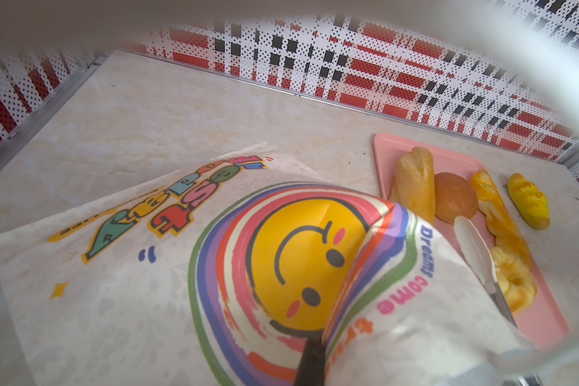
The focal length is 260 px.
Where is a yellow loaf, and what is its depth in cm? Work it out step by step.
Position in the image: (530, 200)
Opposite edges: (514, 173), (547, 227)
Apparent span = √((547 - 514)² + (227 - 173)²) = 63 px
Real span ≈ 12.3 cm
Depth = focal length × real span / apparent span = 260 × 12.3 / 63 = 50.8 cm
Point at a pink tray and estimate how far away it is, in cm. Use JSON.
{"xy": [542, 324], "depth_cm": 38.4}
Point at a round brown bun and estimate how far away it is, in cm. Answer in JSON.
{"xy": [455, 195], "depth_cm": 43.4}
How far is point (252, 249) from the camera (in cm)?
13.1
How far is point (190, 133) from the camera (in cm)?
40.8
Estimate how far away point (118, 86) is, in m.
0.422
